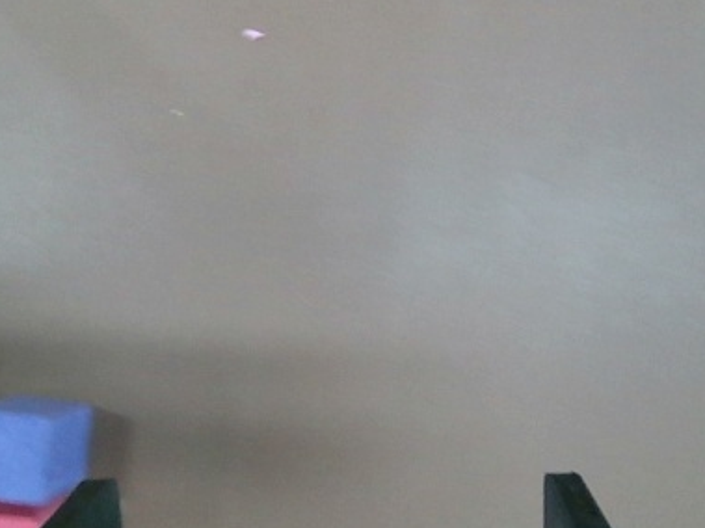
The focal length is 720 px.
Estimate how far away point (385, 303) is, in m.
0.539
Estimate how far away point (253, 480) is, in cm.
53.4
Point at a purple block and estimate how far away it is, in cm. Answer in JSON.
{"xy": [25, 447], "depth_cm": 48.2}
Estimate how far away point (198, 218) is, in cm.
55.1
